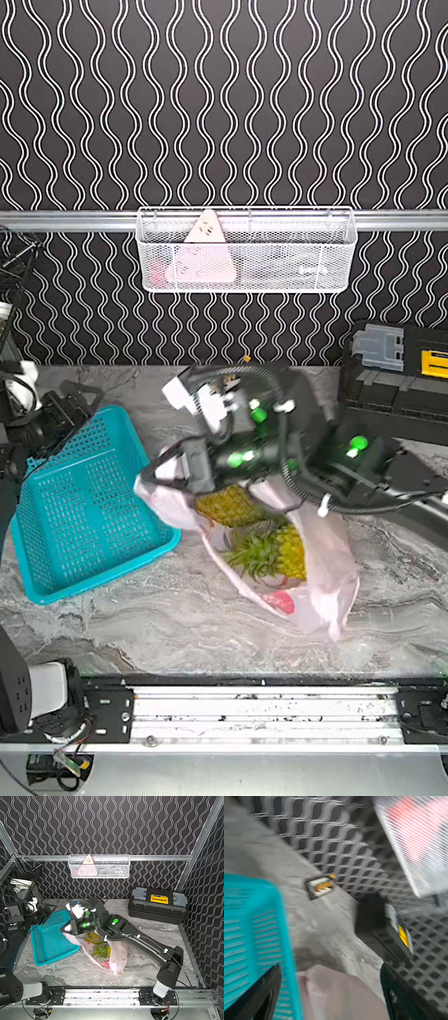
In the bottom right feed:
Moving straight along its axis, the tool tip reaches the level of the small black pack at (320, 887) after 41 centimetres.
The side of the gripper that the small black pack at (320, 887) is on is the left.
